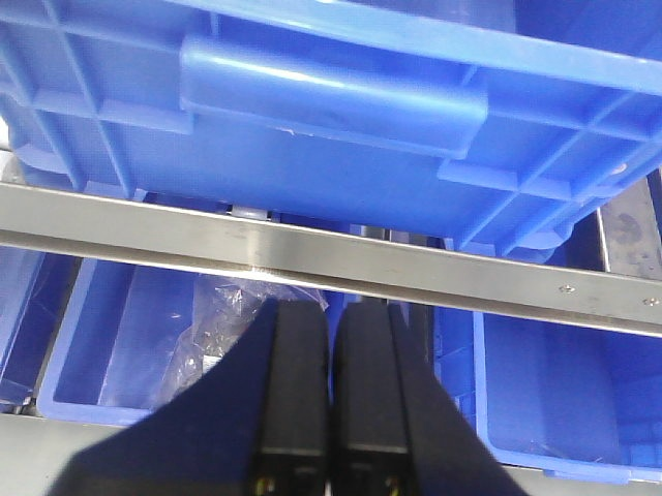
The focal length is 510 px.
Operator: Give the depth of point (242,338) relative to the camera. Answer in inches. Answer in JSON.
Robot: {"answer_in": 3.9}
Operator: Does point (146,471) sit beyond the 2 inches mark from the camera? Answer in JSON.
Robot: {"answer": true}
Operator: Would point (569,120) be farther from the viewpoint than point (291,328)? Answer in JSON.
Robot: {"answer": true}
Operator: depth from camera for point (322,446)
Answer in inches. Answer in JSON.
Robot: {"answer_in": 3.0}
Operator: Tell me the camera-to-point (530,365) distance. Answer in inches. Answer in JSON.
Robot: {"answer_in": 33.5}
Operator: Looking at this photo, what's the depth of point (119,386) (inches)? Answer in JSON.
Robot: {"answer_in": 28.5}
